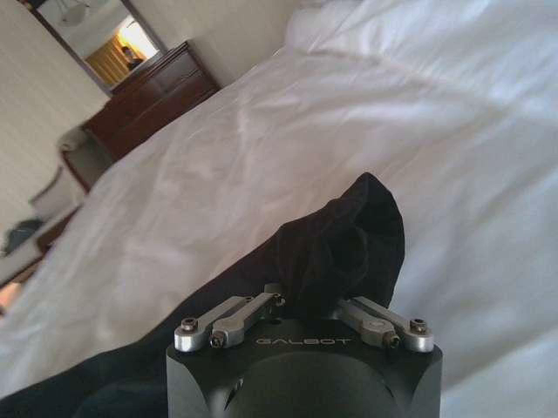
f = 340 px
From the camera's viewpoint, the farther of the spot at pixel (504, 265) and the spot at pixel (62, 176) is the spot at pixel (62, 176).
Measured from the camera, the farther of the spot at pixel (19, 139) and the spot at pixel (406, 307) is the spot at pixel (19, 139).
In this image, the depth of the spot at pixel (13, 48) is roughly 2.93 m.
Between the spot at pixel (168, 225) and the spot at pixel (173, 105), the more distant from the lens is the spot at pixel (173, 105).
